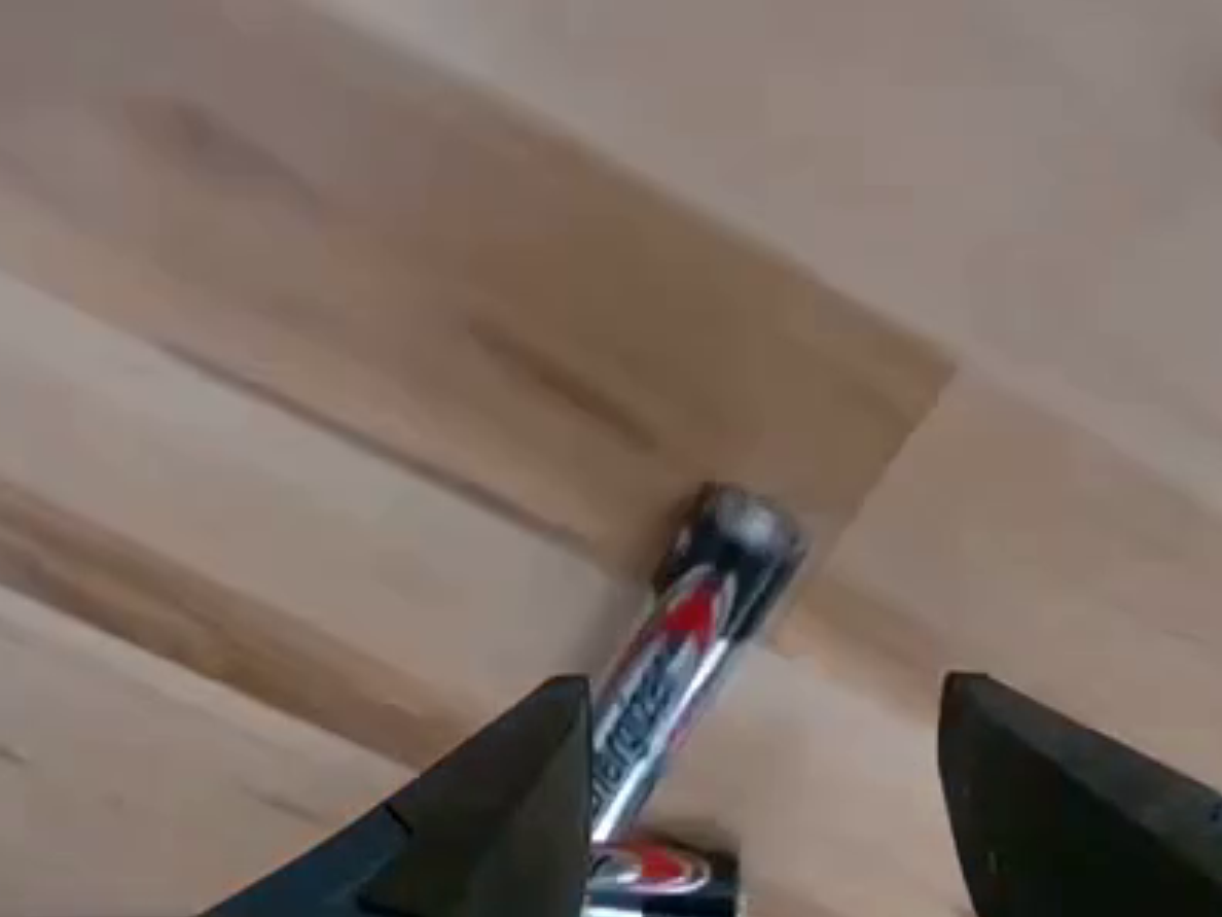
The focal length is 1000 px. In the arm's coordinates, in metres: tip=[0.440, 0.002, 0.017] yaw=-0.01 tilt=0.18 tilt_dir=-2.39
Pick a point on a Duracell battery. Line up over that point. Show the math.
Duracell battery: at (661, 887)
Going straight down, the gripper lands at: (790, 615)
Error right in the image ≈ -0.016 m
Error up in the image ≈ -0.039 m
Image right, in the arm's axes = (cos(yaw), sin(yaw)) = (cos(-0.01), sin(-0.01)) = (1.000, -0.010)
Image up, in the arm's axes = (-sin(yaw), cos(yaw)) = (0.010, 1.000)
Move = error right · image right + error up · image up = -0.016 · (1.000, -0.010) + (-0.039) · (0.010, 1.000) = (-0.016, -0.039) m
Goal = tip + move = (0.440, 0.002) + (-0.016, -0.039) = (0.424, -0.037) m
Length of the move = √((-0.016)² + (-0.039)²) = 0.042 m
Already lined up (within 0.02 m)? 0.042 ≥ 0.02, so no
